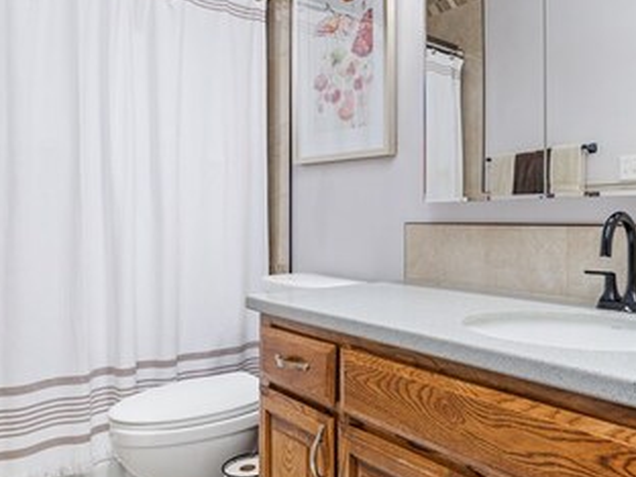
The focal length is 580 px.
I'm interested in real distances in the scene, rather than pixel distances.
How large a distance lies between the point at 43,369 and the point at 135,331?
11.3 inches

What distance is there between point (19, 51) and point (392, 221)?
1.30 meters

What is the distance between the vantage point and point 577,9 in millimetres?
1250

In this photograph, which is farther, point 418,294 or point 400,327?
point 418,294

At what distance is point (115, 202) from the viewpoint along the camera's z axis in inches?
87.0

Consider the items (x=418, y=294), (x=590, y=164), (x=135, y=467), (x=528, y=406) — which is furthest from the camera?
(x=135, y=467)

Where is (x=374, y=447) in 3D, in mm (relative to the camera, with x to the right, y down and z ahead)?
(115, 397, 1126)

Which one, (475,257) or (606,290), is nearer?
(606,290)

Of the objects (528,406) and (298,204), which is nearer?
(528,406)

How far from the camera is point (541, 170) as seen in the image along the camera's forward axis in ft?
4.41

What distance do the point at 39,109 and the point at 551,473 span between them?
1925 mm

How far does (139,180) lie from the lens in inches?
88.9

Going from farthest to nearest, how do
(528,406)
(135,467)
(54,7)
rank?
1. (54,7)
2. (135,467)
3. (528,406)

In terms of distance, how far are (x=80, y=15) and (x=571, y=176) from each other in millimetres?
1724

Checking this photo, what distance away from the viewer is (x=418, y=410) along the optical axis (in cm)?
101

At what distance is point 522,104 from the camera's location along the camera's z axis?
4.57 ft

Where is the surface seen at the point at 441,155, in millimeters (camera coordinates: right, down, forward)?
(359, -237, 1630)

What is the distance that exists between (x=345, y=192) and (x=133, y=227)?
0.77 metres

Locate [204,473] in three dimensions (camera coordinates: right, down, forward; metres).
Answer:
(-0.31, 0.68, 1.82)

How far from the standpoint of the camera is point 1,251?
2.04 metres

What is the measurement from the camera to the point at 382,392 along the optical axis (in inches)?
43.1

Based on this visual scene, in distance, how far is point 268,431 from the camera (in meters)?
1.50

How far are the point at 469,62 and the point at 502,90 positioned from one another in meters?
0.14
